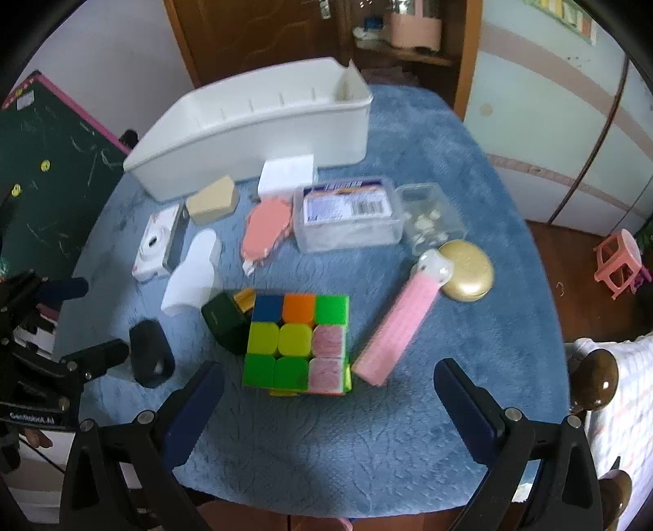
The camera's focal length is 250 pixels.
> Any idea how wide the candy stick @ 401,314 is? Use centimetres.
about 2.3 centimetres
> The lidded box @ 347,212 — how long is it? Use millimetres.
about 87 millimetres
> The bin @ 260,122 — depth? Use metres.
about 0.195 metres
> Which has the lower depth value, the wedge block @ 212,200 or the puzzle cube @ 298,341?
the puzzle cube
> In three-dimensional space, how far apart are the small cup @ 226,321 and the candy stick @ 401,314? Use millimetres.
about 115 millimetres
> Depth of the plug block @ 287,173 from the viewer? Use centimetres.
about 22.4 centimetres
